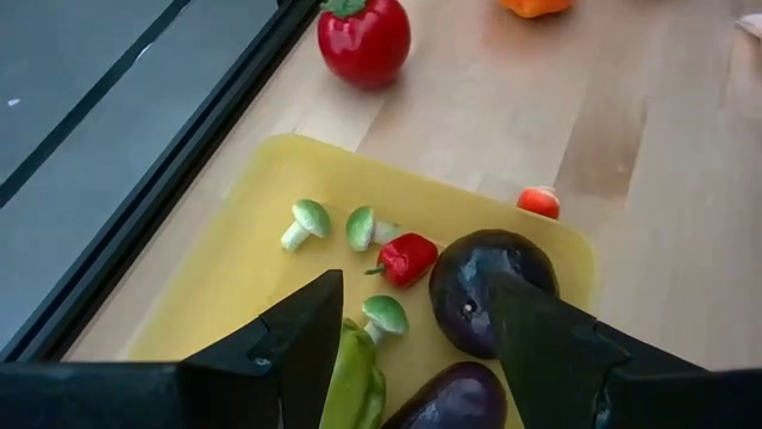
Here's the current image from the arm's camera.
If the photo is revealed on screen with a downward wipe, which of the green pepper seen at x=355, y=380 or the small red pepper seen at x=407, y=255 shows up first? the small red pepper
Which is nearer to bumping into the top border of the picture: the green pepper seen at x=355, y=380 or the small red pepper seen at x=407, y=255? the small red pepper
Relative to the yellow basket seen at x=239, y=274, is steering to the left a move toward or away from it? toward
